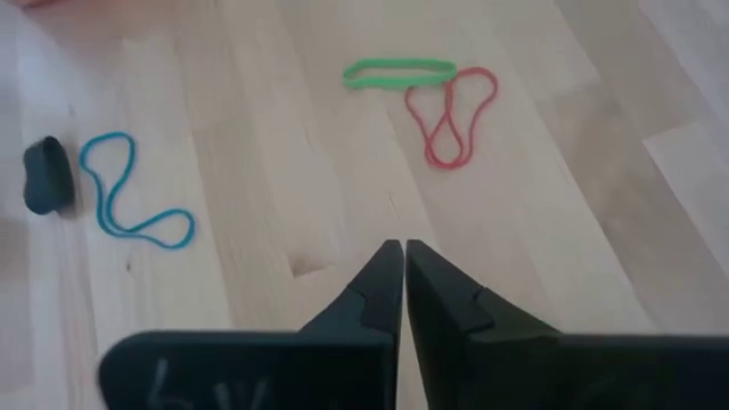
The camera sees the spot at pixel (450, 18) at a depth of 10.8in.
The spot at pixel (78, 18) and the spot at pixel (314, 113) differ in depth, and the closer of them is the spot at pixel (314, 113).
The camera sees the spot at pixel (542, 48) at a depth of 10.1in.
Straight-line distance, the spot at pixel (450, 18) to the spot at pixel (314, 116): 4.9in.
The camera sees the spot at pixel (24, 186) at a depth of 10.5in.
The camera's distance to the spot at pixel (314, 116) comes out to 10.5in.
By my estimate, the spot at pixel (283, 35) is 11.4in from the camera.
